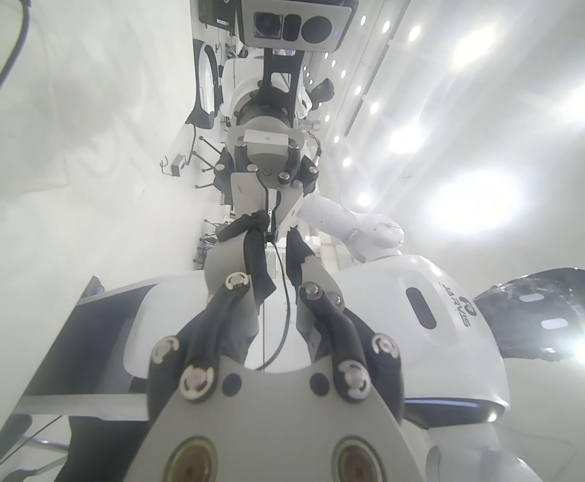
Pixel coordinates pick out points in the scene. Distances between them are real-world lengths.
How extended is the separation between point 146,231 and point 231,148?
6.594 feet

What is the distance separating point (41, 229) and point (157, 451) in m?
0.230

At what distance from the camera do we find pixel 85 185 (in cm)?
21.8

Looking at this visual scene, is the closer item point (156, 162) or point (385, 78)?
point (156, 162)

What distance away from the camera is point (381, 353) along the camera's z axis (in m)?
0.068

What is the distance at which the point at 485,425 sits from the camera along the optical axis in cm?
31.3

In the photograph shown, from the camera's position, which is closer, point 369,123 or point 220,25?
point 220,25

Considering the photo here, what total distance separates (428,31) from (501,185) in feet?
9.389

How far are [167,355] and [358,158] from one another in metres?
5.797

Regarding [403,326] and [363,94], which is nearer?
[403,326]

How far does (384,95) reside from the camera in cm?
432.5

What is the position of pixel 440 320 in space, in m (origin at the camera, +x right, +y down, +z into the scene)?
(0.253, 0.129, 0.323)

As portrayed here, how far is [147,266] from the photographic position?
6.275 ft

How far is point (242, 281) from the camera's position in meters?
0.091

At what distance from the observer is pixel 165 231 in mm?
2223

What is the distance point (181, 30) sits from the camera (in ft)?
1.341

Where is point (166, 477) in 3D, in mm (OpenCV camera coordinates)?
(-25, 51, 44)

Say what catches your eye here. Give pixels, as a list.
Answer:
- zip tie [288,308]
